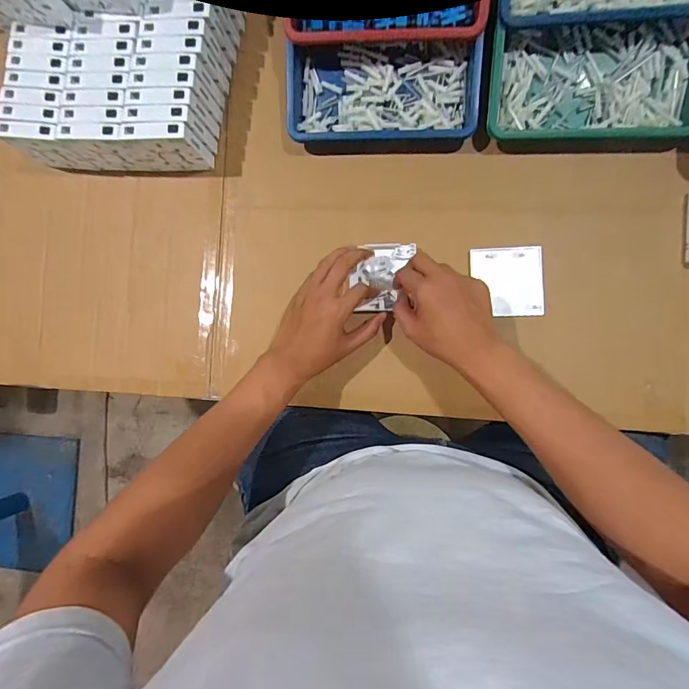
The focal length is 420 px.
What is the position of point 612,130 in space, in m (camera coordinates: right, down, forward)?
(0.324, -0.259, 0.503)

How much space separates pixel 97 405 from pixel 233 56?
1.230m

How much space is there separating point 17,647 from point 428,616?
24.0 cm

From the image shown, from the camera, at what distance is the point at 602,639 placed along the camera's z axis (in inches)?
8.01

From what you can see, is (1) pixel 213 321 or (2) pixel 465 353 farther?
(1) pixel 213 321

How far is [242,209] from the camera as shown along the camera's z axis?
58.1 centimetres

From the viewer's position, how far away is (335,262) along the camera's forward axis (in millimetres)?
484

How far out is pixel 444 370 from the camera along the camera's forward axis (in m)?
0.524

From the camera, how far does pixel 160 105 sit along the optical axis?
1.668 ft

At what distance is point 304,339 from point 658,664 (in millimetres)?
369

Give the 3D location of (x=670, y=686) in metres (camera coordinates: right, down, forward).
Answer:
(0.143, 0.150, 0.182)

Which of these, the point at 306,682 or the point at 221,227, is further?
the point at 221,227

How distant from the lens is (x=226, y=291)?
0.581 meters

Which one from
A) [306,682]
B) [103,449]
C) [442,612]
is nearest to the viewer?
[306,682]

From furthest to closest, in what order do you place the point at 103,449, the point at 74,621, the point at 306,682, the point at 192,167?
the point at 103,449, the point at 192,167, the point at 74,621, the point at 306,682

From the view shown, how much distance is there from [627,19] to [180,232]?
0.606 metres

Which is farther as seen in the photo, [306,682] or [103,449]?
[103,449]

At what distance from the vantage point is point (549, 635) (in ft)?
0.673

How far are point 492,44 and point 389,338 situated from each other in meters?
0.362

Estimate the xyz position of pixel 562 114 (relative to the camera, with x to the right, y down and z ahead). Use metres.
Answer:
(0.267, -0.283, 0.511)

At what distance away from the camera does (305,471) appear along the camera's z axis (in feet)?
1.648

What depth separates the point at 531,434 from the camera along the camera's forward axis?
391 mm

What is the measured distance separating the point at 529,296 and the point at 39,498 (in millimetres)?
1669
